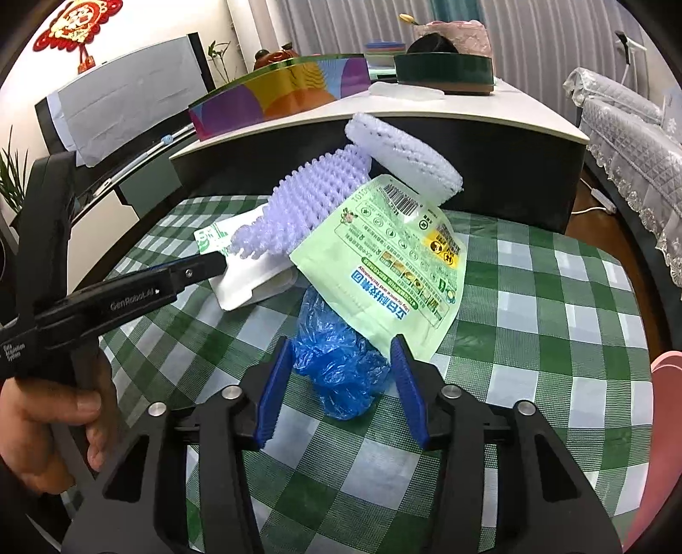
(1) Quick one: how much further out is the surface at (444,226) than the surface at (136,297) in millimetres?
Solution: 87 mm.
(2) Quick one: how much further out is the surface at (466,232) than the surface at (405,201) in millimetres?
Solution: 29 mm.
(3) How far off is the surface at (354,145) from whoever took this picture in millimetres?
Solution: 186 mm.
